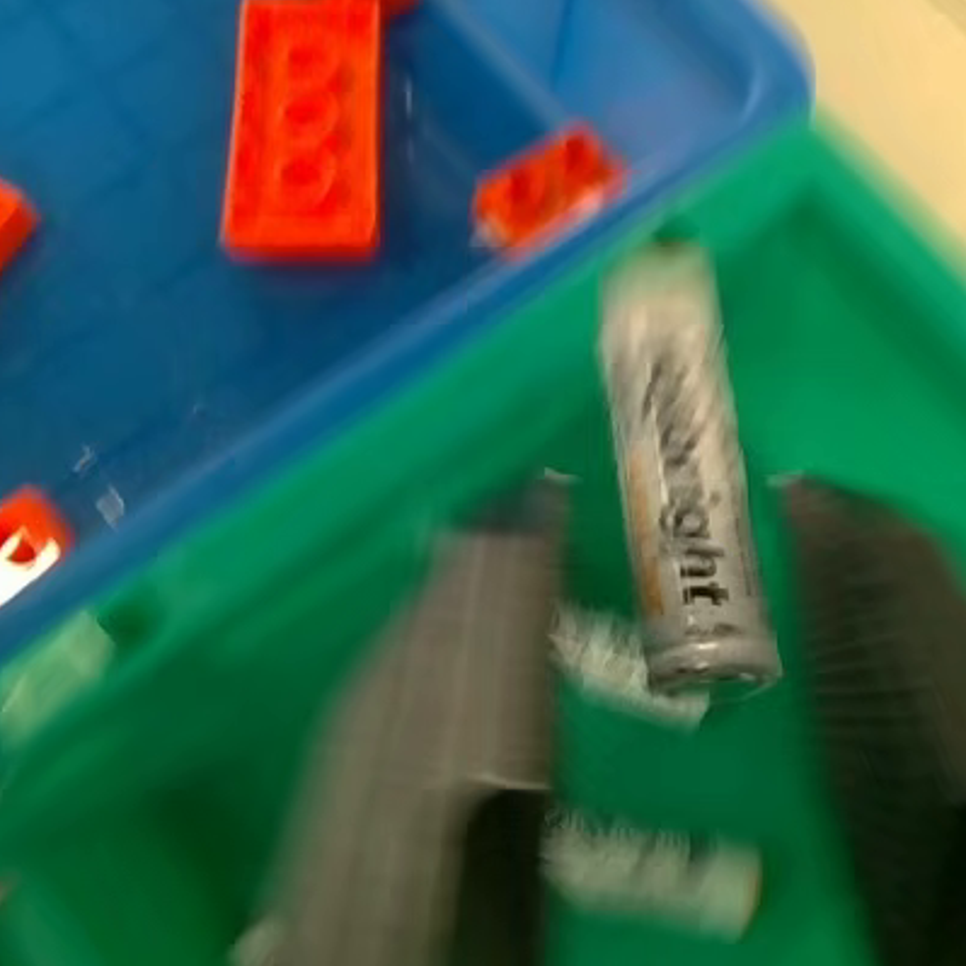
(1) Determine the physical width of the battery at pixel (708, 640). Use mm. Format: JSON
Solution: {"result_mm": 16}
